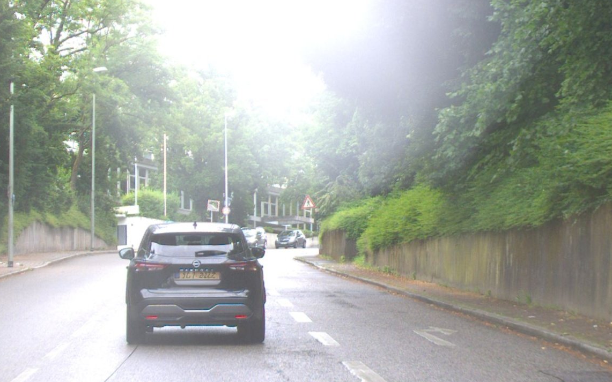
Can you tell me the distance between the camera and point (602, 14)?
29283 mm

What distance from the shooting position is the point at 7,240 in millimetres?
78999

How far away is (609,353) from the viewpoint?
884 inches

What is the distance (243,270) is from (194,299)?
708 mm

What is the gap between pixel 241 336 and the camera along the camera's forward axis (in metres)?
23.0

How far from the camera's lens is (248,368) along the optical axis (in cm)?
2052

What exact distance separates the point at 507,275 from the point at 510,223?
2.18 m

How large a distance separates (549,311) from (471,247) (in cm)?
1164

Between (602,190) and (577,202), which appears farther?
(577,202)

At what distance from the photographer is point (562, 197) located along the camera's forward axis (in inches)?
1227

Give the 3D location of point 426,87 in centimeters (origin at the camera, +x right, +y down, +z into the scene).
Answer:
(269, -230, 4136)

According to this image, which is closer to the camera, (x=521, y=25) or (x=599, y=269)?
(x=599, y=269)

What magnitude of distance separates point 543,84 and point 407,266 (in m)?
25.2

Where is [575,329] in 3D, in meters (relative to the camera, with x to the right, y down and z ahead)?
(3.96, 2.03, 27.23)

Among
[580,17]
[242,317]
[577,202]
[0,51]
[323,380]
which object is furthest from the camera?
[0,51]

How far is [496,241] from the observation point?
40254 millimetres

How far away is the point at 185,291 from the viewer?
23.0 metres

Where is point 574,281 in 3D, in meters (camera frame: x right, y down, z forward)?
(4.56, 1.53, 31.49)

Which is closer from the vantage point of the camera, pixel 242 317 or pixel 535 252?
pixel 242 317

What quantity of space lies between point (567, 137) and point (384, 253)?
33.1m

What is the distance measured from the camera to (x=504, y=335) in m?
28.1

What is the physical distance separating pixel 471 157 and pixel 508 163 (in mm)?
1623

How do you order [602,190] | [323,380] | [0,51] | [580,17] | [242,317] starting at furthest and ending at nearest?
[0,51], [580,17], [602,190], [242,317], [323,380]
